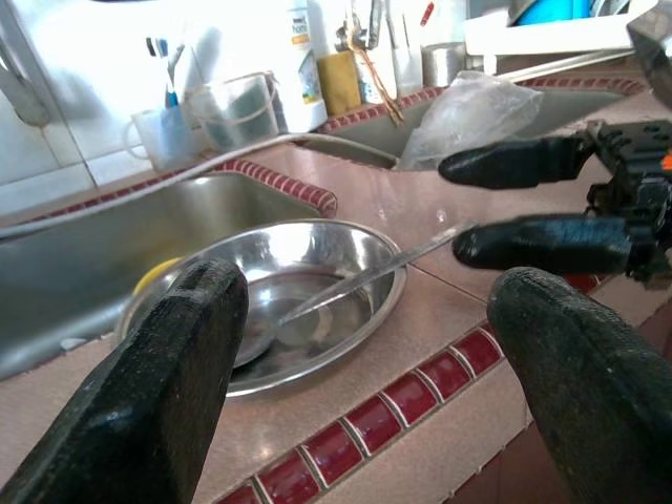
Measured point to point, the surface at [376, 439] and the surface at [214, 181] are 47.8 centimeters apart.
Relative to the camera, the surface at [584, 353] sits at a depth of 6.9 centimeters.
Between the surface at [404, 342] and the surface at [376, 439], the one more in the foreground is the surface at [376, 439].
Looking through the camera, the surface at [86, 310] is about 54.8 centimeters away.
The estimated depth of the surface at [214, 181] from the camera is 57.6 centimeters.
